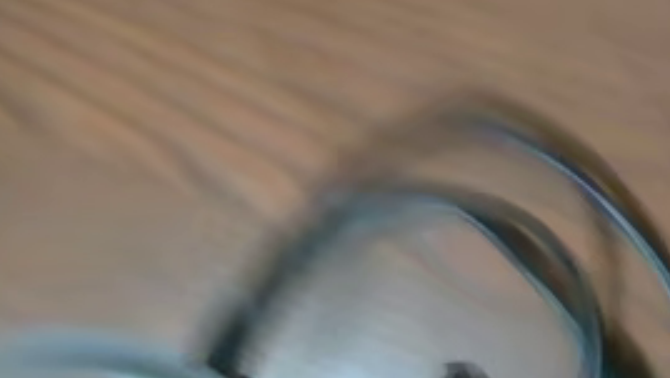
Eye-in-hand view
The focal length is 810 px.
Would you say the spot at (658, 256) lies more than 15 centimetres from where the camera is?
Yes
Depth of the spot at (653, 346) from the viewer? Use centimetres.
Somewhere near 25.8 centimetres.
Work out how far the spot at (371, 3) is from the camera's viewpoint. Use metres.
0.294 metres, roughly.
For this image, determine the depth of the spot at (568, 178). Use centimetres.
It's 26.9 centimetres away.
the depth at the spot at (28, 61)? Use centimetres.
Depth: 33.6 centimetres.
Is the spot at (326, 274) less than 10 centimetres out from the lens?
No
